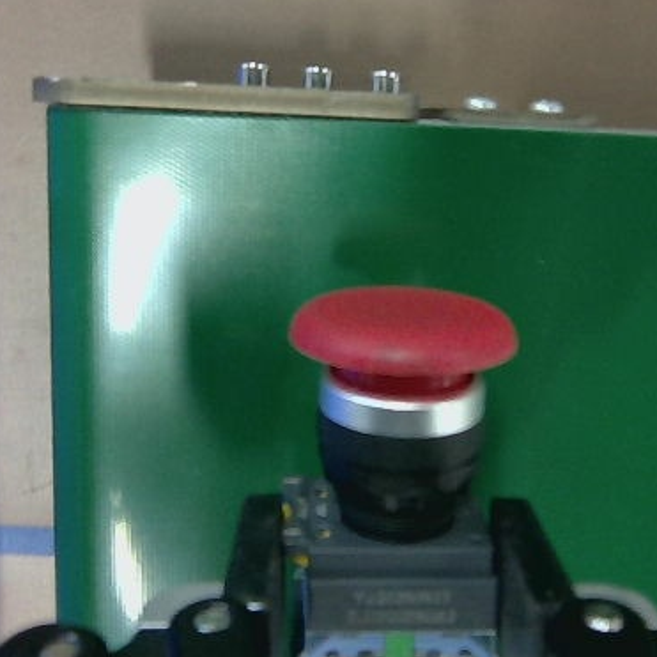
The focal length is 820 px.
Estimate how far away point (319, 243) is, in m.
0.181
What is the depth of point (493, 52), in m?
0.240
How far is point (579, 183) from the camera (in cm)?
18.0
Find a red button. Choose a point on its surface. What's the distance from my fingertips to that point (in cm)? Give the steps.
Where the fingertips would meet: at (397, 544), depth ≈ 16.0 cm
Red button: at (362, 330), depth ≈ 14.1 cm
Ahead = object depth − fingertip depth = 14.1 − 16.0 = -1.9 cm
Right of the fingertips ≈ -0.8 cm
Down from the fingertips ≈ -4.4 cm
Distance = √(ahead² + right² + down²) = √((-1.9)² + (-0.8)² + (-4.4)²) = 4.9 cm
